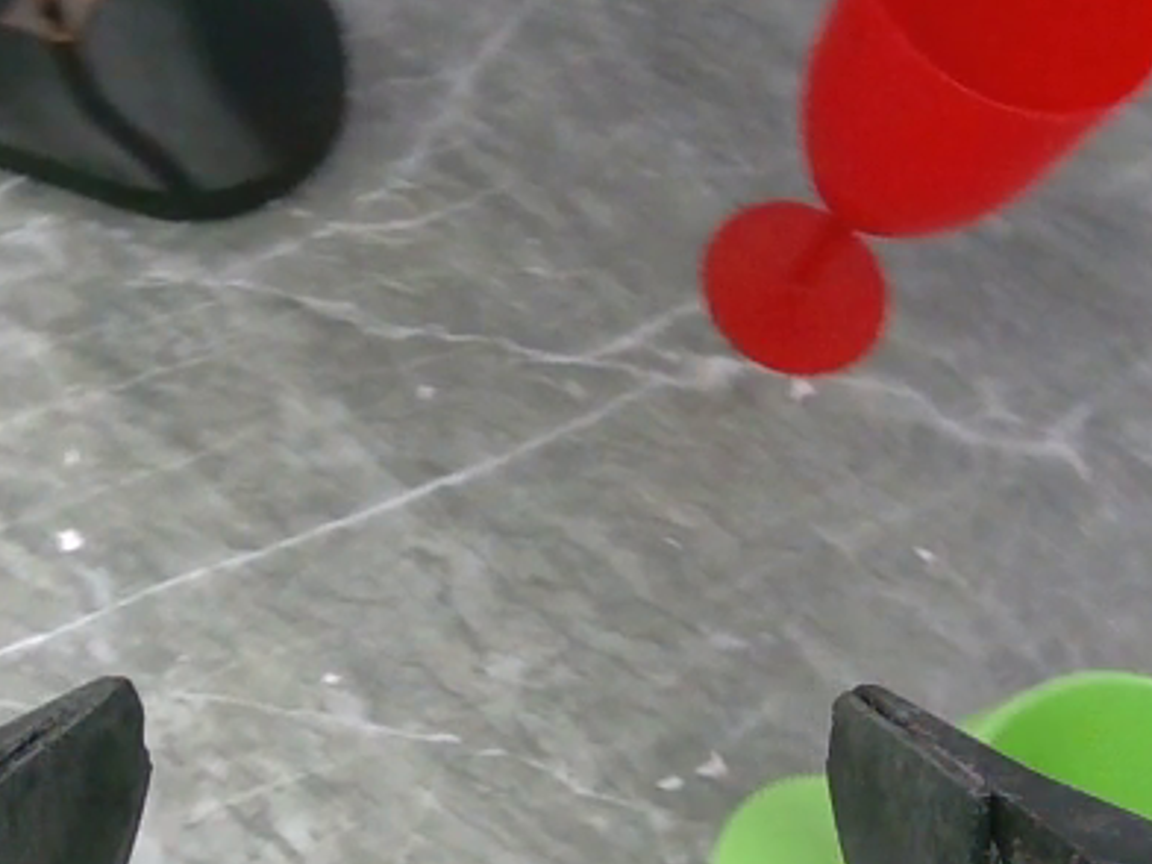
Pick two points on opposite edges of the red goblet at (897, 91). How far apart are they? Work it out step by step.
Physical size ~ 6.9 cm
Endpoints: (826, 17), (1003, 201)
Size in the image = sqrt((1003 - 826)**2 + (201 - 17)**2) = 255 px
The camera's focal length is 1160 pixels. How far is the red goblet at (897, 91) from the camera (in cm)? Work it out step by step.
Distance from the camera = focal length * physical size / size in the image = 1160 * 6.9 / 255 = 31.4 cm
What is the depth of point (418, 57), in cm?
45.4
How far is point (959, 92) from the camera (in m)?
0.28
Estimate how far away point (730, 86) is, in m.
0.47
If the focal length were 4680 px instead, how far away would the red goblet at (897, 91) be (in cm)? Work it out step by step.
Distance from the camera = focal length * physical size / size in the image = 4680 * 6.9 / 255 = 126.6 cm
